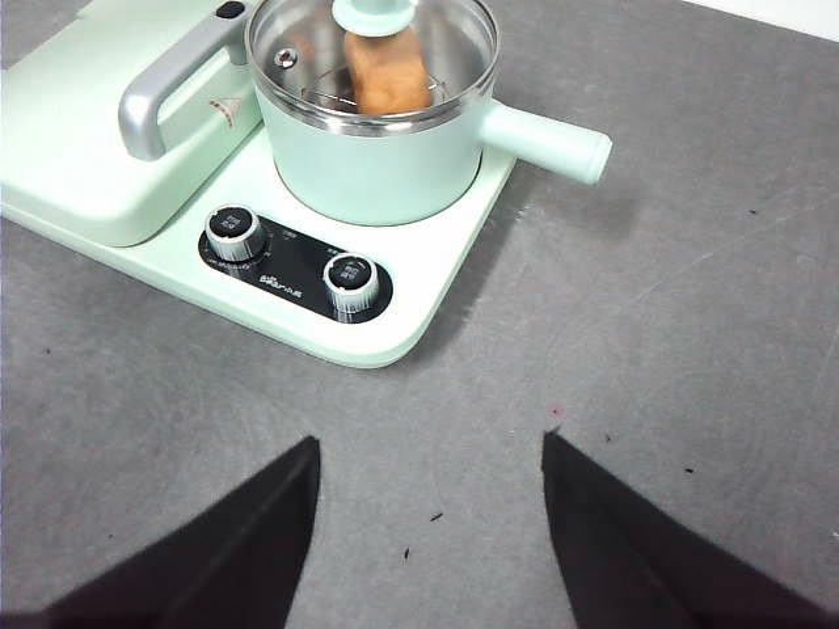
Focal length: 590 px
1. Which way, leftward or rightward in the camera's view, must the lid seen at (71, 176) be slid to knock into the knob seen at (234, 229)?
rightward
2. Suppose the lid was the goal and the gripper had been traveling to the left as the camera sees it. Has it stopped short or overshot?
stopped short
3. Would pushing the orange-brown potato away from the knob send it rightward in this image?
yes
